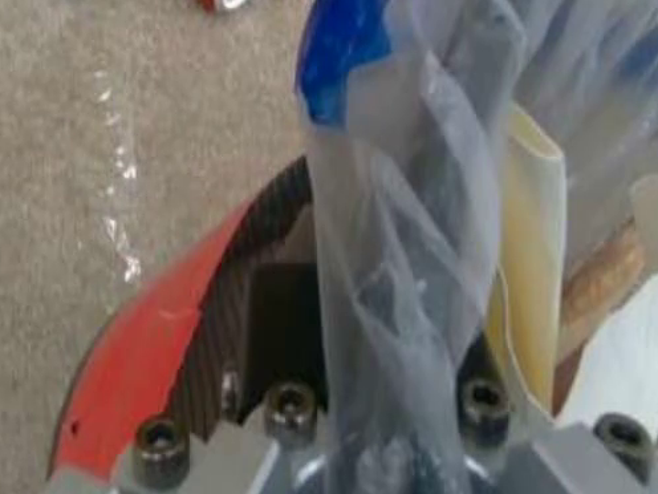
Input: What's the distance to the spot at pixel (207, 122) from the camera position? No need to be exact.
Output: 49 cm
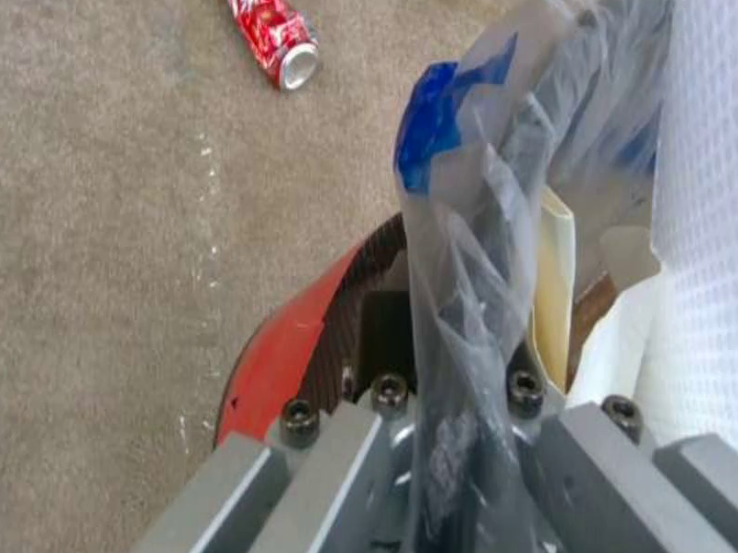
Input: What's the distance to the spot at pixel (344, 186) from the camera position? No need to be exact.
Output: 55 cm
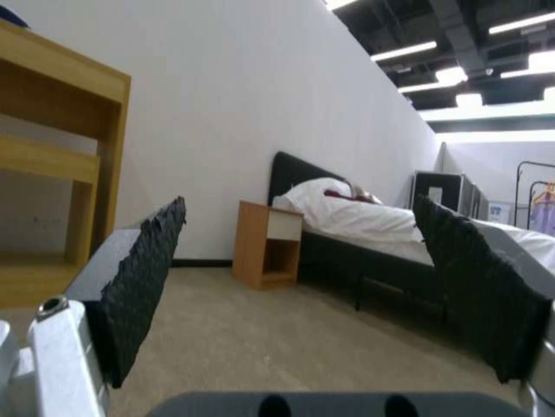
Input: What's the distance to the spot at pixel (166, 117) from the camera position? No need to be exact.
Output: 190 cm
